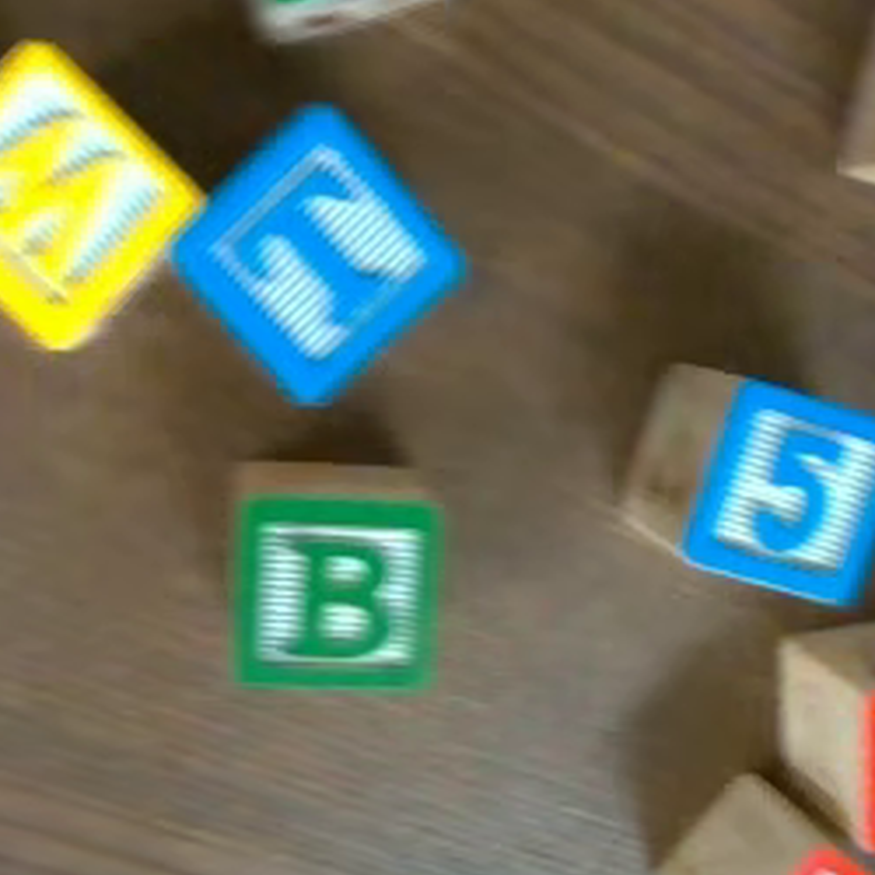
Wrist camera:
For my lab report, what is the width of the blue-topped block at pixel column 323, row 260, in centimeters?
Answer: Approximately 3.1 cm.
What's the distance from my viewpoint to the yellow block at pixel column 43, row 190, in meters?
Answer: Approximately 0.154 m.
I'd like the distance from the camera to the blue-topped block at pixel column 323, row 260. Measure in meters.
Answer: I'd estimate 0.160 m.
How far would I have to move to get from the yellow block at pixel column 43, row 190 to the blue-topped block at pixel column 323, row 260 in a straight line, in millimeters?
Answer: ~39 mm
